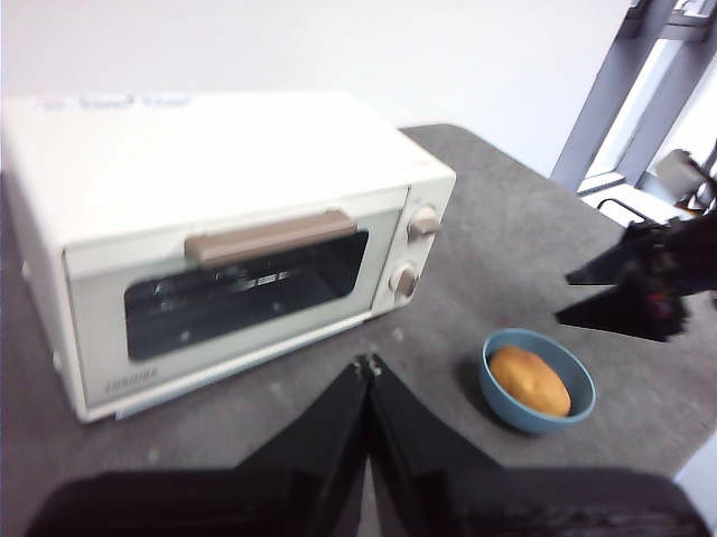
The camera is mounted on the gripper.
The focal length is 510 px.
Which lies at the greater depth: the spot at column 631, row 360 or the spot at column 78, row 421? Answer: spot at column 631, row 360
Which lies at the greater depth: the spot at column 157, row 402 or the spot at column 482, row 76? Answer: spot at column 482, row 76
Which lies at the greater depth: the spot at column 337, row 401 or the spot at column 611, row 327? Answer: spot at column 611, row 327
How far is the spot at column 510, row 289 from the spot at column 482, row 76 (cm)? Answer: 72.1
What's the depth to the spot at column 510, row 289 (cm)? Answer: 74.9
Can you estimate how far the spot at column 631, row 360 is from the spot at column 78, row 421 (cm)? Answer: 64.5
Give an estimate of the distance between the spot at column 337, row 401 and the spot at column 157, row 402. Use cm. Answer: 41.2
